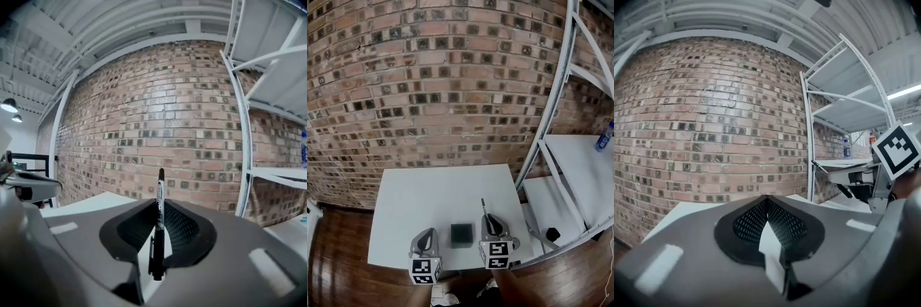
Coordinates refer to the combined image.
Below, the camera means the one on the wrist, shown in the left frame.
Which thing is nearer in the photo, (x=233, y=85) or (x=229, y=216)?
(x=229, y=216)

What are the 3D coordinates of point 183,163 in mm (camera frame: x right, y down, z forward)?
(174, 58, 504)

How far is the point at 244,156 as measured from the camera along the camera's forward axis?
35.4 cm

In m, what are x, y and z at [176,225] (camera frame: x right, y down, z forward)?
(0.022, 0.075, 0.077)

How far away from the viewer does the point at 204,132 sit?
18.82 inches

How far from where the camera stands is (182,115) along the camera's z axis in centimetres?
53.0

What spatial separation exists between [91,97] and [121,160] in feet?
2.98

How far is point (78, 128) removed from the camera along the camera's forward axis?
2.994 ft

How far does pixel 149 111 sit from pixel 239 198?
0.79 m

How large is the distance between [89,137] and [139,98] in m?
0.62

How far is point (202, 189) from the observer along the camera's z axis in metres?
0.46

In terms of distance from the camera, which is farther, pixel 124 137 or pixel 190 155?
pixel 124 137

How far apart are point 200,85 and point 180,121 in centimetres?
32.8

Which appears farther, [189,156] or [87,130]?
[87,130]

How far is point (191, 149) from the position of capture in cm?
49.5

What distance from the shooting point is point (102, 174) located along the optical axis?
2.315 ft

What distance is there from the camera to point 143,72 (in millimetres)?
669
